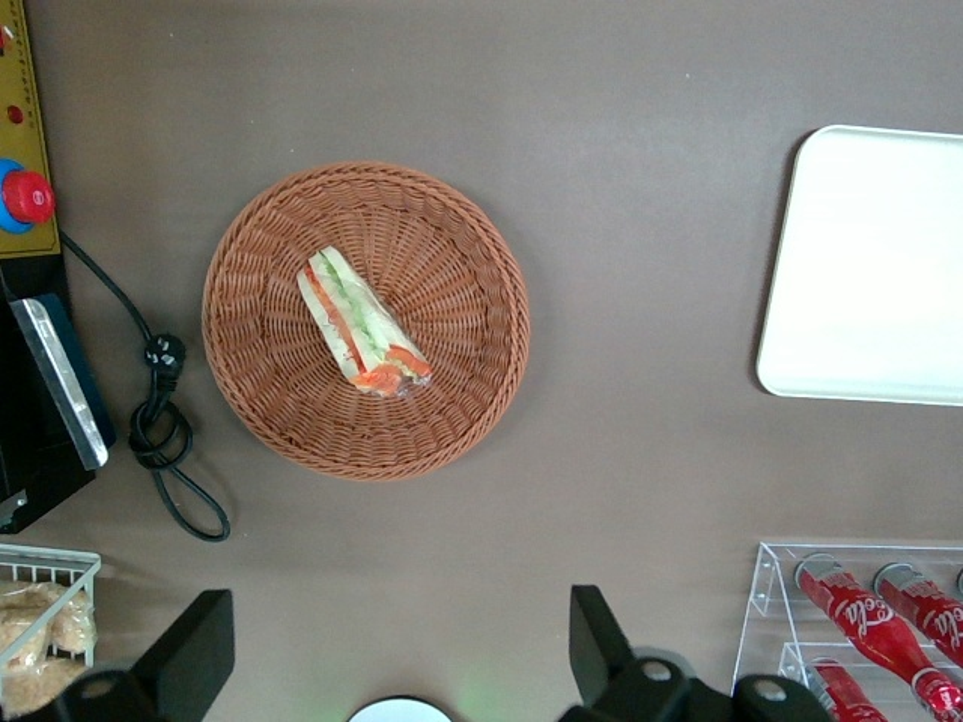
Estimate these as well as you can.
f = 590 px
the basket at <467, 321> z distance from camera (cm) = 56.7
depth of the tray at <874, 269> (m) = 0.583
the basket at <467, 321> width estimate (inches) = 11.4
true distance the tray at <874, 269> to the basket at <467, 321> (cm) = 41.3
